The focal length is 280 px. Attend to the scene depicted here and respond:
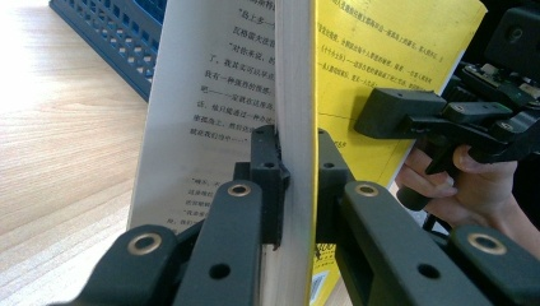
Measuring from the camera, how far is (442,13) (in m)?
0.145

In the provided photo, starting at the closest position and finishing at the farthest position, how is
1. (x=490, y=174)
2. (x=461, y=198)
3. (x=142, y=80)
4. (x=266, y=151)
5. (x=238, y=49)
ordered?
(x=266, y=151) < (x=238, y=49) < (x=490, y=174) < (x=461, y=198) < (x=142, y=80)

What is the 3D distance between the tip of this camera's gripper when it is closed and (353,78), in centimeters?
4.8

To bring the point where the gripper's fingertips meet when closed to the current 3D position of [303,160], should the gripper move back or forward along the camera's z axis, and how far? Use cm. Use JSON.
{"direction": "back", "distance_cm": 2.6}

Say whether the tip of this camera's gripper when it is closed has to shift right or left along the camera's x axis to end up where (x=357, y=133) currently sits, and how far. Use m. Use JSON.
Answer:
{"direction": "right", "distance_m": 0.039}

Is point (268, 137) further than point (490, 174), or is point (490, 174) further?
point (490, 174)

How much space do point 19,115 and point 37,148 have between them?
0.042m

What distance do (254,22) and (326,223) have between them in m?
0.088

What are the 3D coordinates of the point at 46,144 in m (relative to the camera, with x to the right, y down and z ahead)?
(-0.184, -0.007, 0.225)

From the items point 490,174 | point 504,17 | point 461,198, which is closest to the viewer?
point 504,17

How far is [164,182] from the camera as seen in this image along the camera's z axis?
12.7 centimetres

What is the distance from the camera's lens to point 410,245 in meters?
0.054

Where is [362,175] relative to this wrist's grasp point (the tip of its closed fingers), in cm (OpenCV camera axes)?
(4.8, 1.2, 6.1)

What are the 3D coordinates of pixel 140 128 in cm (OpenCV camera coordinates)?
(-13.4, -2.6, 28.5)

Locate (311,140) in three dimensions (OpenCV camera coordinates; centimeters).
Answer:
(1.3, -0.4, 8.5)

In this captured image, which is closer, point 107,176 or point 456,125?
point 456,125

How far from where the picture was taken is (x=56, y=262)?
6.77 inches

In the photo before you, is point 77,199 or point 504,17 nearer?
point 504,17

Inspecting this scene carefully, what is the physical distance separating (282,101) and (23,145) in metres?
0.233

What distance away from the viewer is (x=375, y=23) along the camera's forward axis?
11.6 centimetres

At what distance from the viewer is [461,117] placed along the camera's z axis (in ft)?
0.451

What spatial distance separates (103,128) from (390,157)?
0.254 meters

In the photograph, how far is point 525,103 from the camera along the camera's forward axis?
0.147 meters

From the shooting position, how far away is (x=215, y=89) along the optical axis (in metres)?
0.125

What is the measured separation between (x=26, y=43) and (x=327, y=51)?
1.157 feet

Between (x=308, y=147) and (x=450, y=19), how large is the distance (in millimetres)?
129

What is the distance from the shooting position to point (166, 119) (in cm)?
12.1
